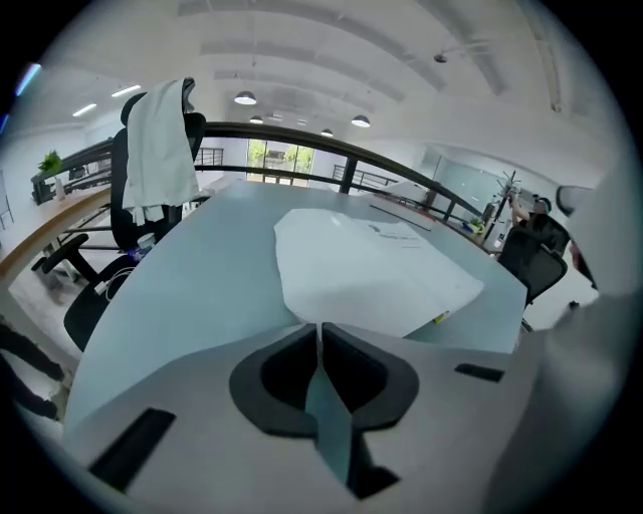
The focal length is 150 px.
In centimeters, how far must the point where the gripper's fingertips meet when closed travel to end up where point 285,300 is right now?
5.4

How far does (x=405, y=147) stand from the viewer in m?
3.673

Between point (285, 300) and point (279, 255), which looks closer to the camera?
point (285, 300)

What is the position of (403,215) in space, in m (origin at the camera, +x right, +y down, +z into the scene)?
(0.342, -0.156, 0.564)

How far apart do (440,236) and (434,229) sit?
0.089 meters

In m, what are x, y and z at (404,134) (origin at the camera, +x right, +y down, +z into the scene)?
(2.569, -3.643, 3.531)

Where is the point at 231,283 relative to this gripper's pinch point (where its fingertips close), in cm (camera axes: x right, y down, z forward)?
(-10.2, -2.1, 3.6)

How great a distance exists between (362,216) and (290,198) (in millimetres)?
234

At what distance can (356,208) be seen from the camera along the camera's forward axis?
538 millimetres

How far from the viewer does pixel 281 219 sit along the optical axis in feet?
0.993

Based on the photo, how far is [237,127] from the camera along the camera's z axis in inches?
21.55

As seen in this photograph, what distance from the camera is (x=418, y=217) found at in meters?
0.532

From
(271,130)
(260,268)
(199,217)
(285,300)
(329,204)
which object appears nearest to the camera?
(285,300)

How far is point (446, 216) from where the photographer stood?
4.742 ft

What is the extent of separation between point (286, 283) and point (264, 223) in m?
0.164

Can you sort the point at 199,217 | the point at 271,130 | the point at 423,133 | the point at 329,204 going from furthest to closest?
1. the point at 423,133
2. the point at 271,130
3. the point at 329,204
4. the point at 199,217

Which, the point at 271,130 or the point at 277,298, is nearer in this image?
the point at 277,298

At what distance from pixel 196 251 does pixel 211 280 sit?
0.218ft

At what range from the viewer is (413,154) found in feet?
11.723

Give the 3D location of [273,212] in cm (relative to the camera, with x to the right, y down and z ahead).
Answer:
(-10.6, -9.5, 33.5)

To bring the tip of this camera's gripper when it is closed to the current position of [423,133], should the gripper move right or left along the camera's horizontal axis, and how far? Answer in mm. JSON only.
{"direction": "right", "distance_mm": 2893}

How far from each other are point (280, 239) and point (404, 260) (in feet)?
0.700

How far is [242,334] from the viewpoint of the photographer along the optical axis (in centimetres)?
10.6

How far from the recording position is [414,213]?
537 mm

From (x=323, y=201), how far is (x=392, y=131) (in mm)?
5476
